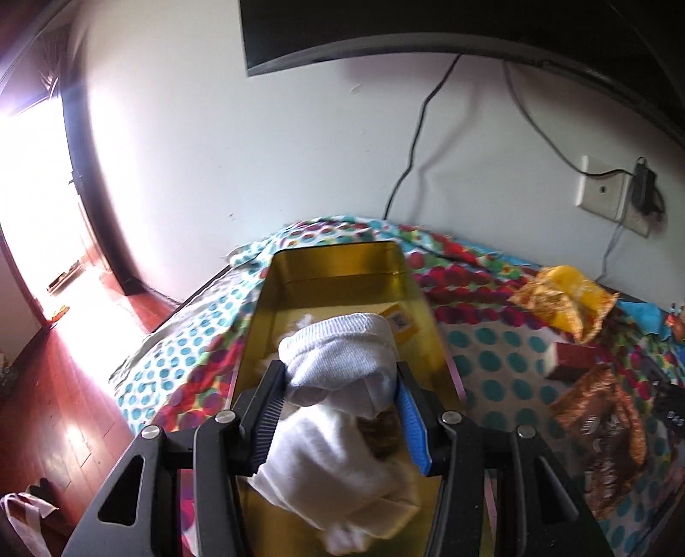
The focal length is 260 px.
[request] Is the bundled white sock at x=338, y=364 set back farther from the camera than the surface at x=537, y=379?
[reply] no
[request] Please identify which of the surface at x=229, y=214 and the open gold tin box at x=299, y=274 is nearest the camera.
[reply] the open gold tin box at x=299, y=274
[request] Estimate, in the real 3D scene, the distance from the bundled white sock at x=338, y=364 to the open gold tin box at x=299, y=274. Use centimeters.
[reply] approx. 24.8 cm
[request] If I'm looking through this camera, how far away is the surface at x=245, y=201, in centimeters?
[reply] approx. 58.5 cm
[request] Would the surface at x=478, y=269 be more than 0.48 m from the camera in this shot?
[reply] no
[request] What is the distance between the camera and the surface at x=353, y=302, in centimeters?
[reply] approx. 31.0 cm
